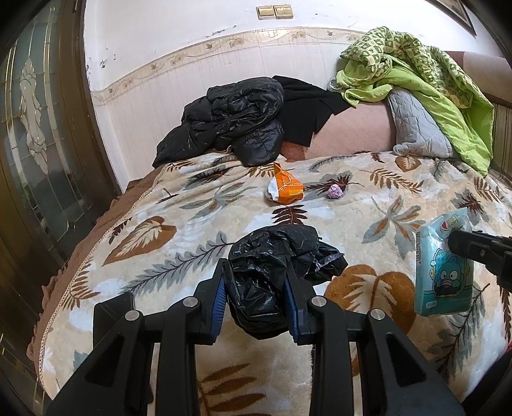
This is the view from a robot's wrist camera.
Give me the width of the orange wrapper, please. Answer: 6.5 cm
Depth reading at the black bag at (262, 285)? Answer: 10.0 cm
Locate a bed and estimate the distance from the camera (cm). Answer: (192, 224), 36.6 cm
